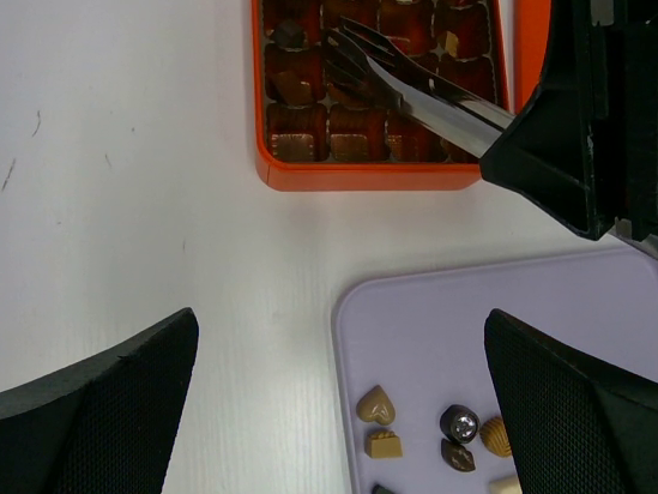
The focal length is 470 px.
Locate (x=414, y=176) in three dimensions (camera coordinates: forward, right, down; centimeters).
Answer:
(34.0, 6.2, -5.0)

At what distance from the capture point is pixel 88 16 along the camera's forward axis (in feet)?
1.185

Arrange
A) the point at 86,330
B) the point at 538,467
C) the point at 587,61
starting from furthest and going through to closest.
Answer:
the point at 86,330 > the point at 587,61 > the point at 538,467

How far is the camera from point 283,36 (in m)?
0.351

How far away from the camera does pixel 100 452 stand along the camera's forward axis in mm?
92

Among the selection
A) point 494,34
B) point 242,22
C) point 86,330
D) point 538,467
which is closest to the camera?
point 538,467

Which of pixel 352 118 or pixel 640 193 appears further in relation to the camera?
pixel 352 118

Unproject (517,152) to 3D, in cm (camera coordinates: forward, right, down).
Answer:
(20.9, 8.5, -4.2)

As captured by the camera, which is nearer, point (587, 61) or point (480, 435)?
point (587, 61)

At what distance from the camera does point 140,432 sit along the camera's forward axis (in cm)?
10.9

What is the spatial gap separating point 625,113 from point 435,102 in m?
0.126

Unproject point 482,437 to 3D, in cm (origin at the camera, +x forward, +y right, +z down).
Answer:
(35.9, 12.1, 15.0)

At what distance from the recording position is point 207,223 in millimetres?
354

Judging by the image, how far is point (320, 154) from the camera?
0.367m

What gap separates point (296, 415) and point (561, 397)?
0.277 metres

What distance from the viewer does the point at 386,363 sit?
35.8 cm

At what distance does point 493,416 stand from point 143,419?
0.324 m

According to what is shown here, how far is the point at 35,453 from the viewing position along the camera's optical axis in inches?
2.88

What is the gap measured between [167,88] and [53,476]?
0.335 m

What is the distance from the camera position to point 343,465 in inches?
13.57

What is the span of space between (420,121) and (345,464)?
0.250m

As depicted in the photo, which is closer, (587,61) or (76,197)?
(587,61)

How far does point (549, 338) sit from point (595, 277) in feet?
1.097
